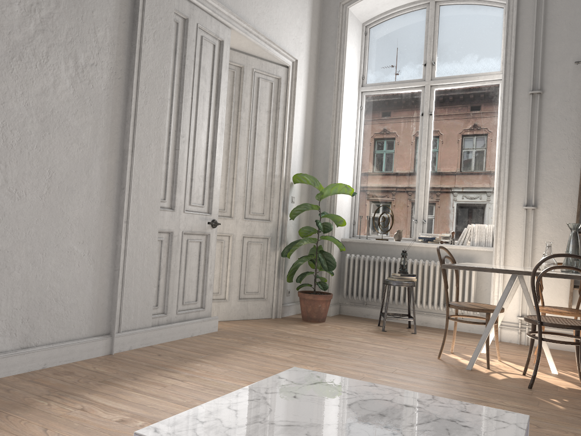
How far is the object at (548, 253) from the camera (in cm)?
384.4
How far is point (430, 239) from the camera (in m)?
5.811
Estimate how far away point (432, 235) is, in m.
5.811
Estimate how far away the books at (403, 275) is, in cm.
539.4
